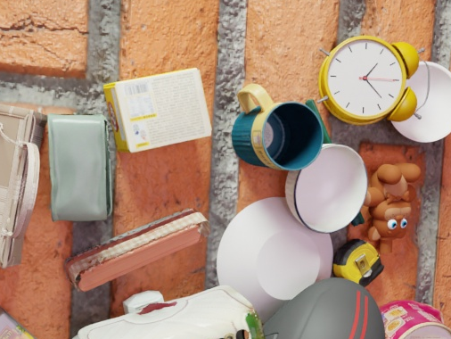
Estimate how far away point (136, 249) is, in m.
0.984
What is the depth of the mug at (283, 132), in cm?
102.1
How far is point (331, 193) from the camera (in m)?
1.051
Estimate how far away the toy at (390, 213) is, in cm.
114.2
